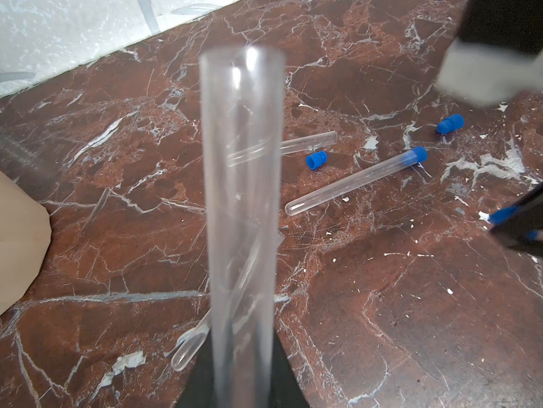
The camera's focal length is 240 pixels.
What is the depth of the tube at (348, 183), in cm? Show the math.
Physical size ≈ 16.0 cm
Edge pixels: (285, 211), (425, 151)
Size in the image = √((425 - 285)² + (211 - 151)²) = 152 px
Distance = focal length · physical size / size in the image = 240 · 16.0 / 152 = 25.3 cm
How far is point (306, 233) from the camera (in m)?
0.247
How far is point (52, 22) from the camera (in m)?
0.406
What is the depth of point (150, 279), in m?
0.250
